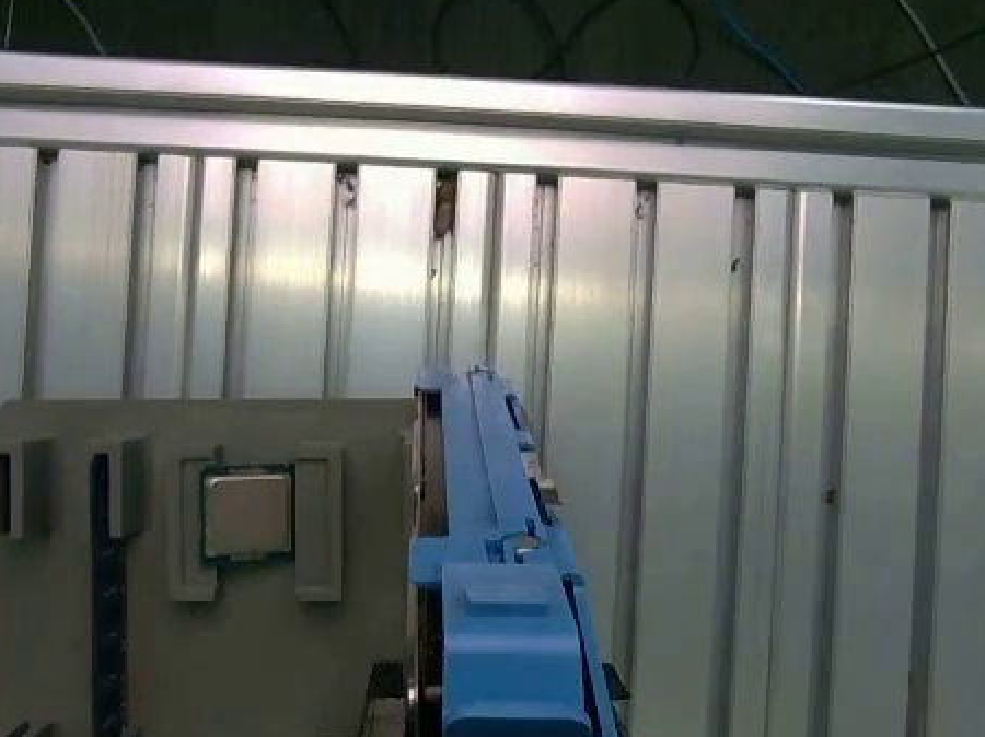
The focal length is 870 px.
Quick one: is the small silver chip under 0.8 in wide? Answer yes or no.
No
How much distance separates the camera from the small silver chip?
Approximately 12.8 in.
